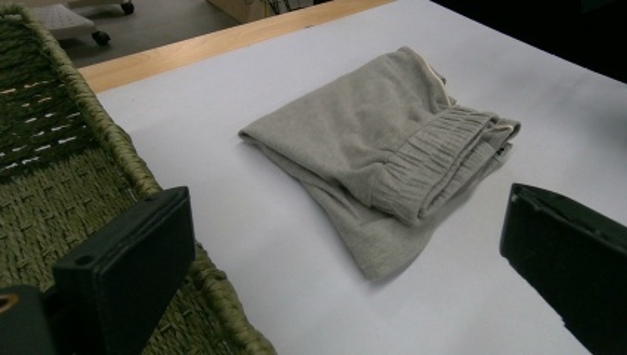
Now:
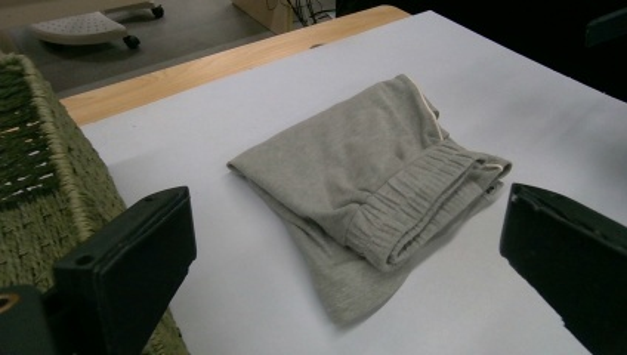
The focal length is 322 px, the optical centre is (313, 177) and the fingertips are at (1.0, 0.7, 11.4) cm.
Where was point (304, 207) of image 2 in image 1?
[328, 167]
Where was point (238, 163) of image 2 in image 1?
[252, 130]
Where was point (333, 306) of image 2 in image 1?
[368, 262]
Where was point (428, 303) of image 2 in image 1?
[456, 257]
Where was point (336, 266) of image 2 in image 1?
[365, 225]
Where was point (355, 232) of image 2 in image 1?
[382, 190]
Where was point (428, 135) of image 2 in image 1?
[436, 102]
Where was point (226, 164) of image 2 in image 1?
[238, 133]
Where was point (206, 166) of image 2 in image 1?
[217, 135]
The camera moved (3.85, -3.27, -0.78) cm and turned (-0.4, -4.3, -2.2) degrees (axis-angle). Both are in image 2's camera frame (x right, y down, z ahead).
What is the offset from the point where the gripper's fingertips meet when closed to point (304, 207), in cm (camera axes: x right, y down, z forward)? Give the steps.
In image 1: (328, 167)
Lens distortion: small
With the camera's turn undone = (328, 167) rotated by (0.4, 4.3, 2.2) degrees = (353, 166)
Disparity in x = 353 - 304 = 49 px
Pixels from centre = 353 - 313 = 40 px
Depth = (focal length * move right - pixels from centre * move ahead) / disparity = (322 * 3.85 - 40 * (-0.78)) / 49 = (1239.7 - (-31.2)) / 49 = 1270.9 / 49 = 25.9 cm
Right of the camera = (x - centre x) * depth / focal length = (304 - 313) * 25.9 / 322 = -0.7 cm
Down from the camera = (y - centre y) * depth / focal length = (207 - 177) * 25.9 / 322 = 2.4 cm
Offset = (right, down, depth) - fingertips = (-0.7, 2.4, 25.9) - (1.0, 0.7, 11.4) = (-1.7, 1.7, 14.5) cm
Would closing now pinch that exact spot? no
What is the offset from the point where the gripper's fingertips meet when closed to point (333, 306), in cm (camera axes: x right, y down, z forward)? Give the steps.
In image 1: (368, 262)
Lens distortion: small
With the camera's turn undone = (368, 262) rotated by (0.4, 4.3, 2.2) degrees = (390, 263)
Disparity in x = 390 - 333 = 57 px
Pixels from centre = 390 - 313 = 77 px
Depth = (focal length * move right - pixels from centre * move ahead) / disparity = (322 * 3.85 - 77 * (-0.78)) / 57 = (1239.7 - (-60.06)) / 57 = 1299.76 / 57 = 22.8 cm
Right of the camera = (x - centre x) * depth / focal length = (333 - 313) * 22.8 / 322 = 1.4 cm
Down from the camera = (y - centre y) * depth / focal length = (306 - 177) * 22.8 / 322 = 9.1 cm
Offset = (right, down, depth) - fingertips = (1.4, 9.1, 22.8) - (1.0, 0.7, 11.4) = (0.4, 8.4, 11.4) cm
Would closing now pinch that exact spot? no
